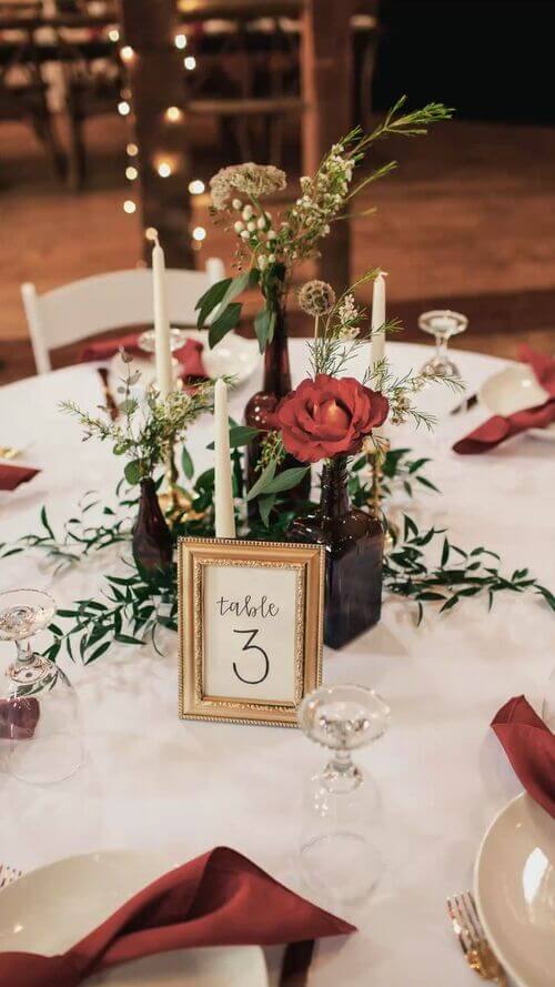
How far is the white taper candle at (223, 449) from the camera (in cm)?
116.5
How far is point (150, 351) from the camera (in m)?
1.725
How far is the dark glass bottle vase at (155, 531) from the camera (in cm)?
140.2
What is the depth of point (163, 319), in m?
1.443
